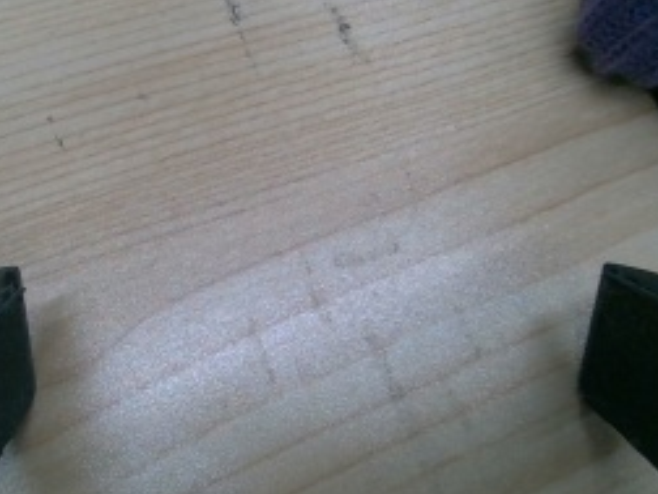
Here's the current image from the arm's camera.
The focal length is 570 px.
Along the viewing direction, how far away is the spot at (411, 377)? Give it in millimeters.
100 millimeters

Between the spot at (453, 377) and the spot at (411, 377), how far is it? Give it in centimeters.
0.7 centimeters

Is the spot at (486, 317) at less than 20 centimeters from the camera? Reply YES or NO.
YES

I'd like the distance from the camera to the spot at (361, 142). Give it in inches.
4.5 inches

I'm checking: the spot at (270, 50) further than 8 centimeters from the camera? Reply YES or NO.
YES

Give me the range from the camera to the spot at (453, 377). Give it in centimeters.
10.1 centimeters

